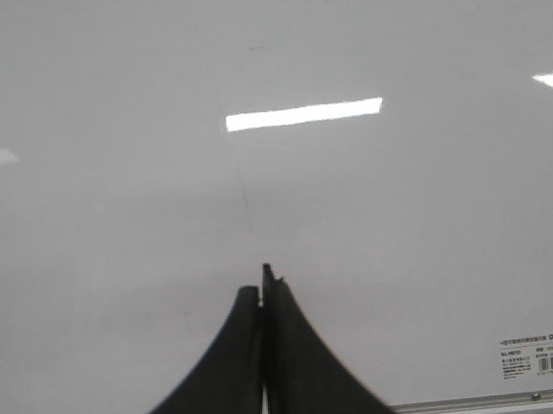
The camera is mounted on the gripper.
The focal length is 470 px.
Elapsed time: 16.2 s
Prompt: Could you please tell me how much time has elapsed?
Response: The elapsed time is 16.2 s.

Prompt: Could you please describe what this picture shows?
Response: A dark, pointed gripper reaches up from the bottom of the view in front of a glossy white surface that reflects bright lights and has a small printed label near its lower right corner.

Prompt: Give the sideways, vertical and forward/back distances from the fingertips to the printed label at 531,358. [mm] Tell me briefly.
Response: 176 millimeters to the right, 143 millimeters down and 158 millimeters forward, gripper frame.

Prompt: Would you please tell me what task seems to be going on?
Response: The gripper is held over a blank white surface, but no specific task is clear.

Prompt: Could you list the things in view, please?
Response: White glossy surface, printed label, dark gripper, light reflections

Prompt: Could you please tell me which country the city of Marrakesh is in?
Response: Marrakesh is in Morocco.

